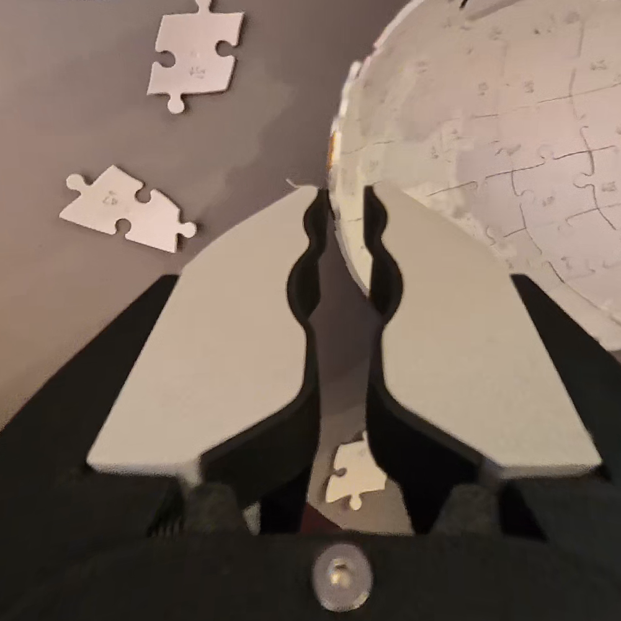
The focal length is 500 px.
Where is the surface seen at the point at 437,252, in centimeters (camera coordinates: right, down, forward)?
(2.6, -1.3, 9.8)

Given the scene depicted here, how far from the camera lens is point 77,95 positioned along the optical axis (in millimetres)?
167

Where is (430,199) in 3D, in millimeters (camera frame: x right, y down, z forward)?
(43, -40, 168)

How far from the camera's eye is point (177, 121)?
0.574ft

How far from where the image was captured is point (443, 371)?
0.250ft

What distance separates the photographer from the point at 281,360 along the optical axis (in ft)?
0.261

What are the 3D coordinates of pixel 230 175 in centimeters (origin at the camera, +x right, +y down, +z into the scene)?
(-2.9, -5.3, 18.5)

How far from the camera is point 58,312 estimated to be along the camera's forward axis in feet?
0.641

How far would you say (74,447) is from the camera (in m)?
0.071

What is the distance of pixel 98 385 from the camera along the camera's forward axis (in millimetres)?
78

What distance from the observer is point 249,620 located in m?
0.052

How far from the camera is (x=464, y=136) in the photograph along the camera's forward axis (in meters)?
0.161
